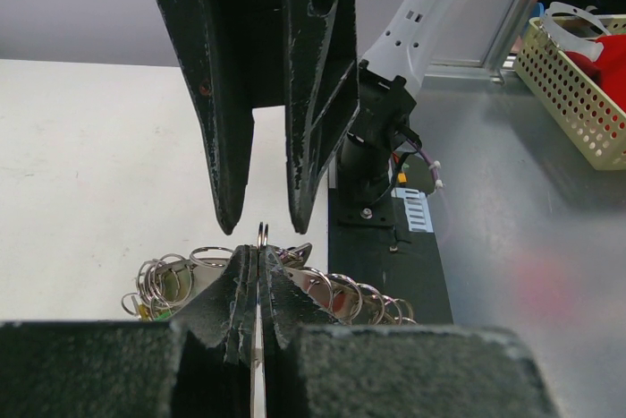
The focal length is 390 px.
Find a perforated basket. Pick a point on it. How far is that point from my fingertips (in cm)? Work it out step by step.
Where the fingertips would meet: pixel (258, 255), depth ≈ 14.9 cm
Perforated basket: pixel (596, 124), depth ≈ 52.4 cm
Ahead = object depth − fingertip depth = 52.4 − 14.9 = 37.5 cm
Right of the fingertips ≈ 45.8 cm
Down from the fingertips ≈ -13.1 cm
Straight-line distance = √(ahead² + right² + down²) = √(37.5² + 45.8² + (-13.1)²) = 60.6 cm
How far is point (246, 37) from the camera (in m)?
0.172
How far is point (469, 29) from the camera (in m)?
0.653
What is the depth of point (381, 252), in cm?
44.9
